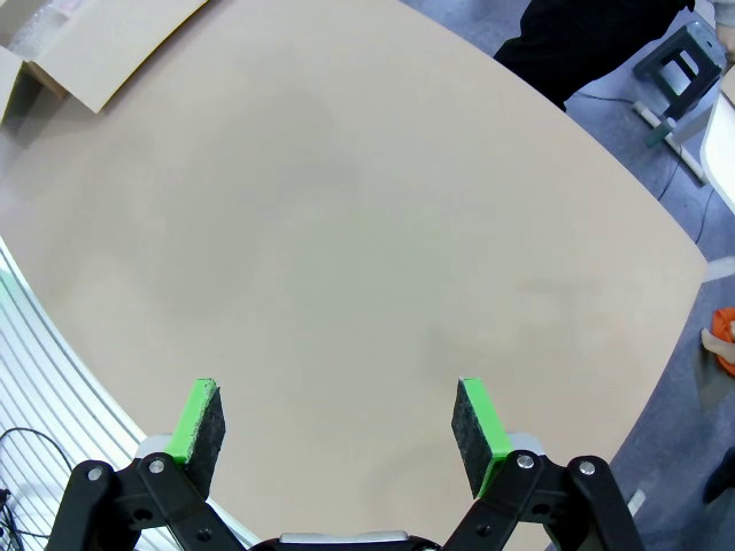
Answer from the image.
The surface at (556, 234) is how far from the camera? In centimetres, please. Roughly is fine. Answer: 42
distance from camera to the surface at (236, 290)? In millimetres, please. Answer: 396
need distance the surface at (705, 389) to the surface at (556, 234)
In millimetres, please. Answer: 1595
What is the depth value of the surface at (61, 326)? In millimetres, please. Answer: 380
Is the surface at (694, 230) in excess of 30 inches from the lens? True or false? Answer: True
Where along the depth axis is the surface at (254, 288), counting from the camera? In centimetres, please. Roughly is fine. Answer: 40
